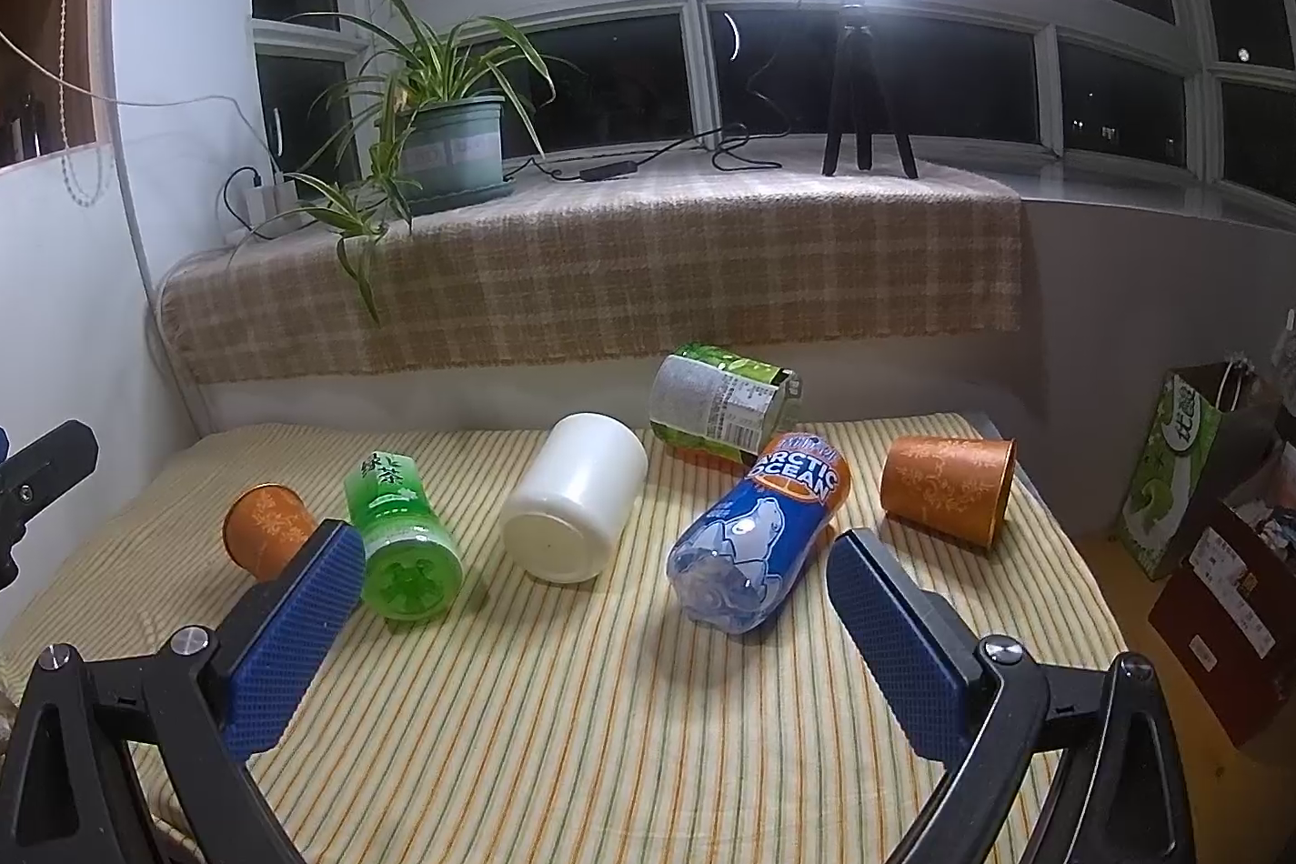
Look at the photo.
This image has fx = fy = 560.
If something were placed exactly halfway between the green tea bottle at column 412, row 560 and the blue Arctic Ocean bottle at column 735, row 564, would it appear to the left of the green tea bottle at column 412, row 560?
No.
Which direction, left or right, should a viewer glance to move from the orange paper cup at column 948, row 486 over to the green tea bottle at column 412, row 560 in this picture?
Left.
If a pointer moved straight across the picture from left to right, would it pass the white cup at column 564, row 518 before the orange paper cup at column 948, row 486?
Yes.
If the photo is trimmed a little at a time from the top, which of the green tea bottle at column 412, row 560 or the plant at column 437, row 67 gets cut off first?
The plant.
If the camera were focused on the orange paper cup at column 948, row 486, would switching to the plant at column 437, row 67 mean focusing nearer?
No.
If objects in the photo were listed from top to bottom, which of the blue Arctic Ocean bottle at column 735, row 564 or the plant at column 437, row 67 would come earlier?
The plant.
